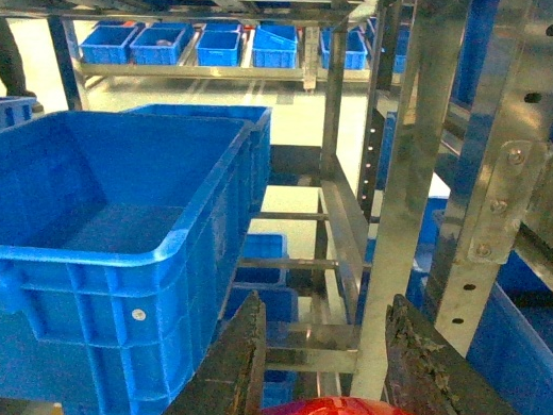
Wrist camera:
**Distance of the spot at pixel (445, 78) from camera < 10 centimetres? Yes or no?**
no

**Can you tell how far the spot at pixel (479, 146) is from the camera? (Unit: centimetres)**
approx. 36.7 centimetres

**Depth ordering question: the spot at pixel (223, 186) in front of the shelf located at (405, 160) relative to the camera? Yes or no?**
no

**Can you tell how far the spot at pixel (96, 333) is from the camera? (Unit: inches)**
approx. 12.3 inches

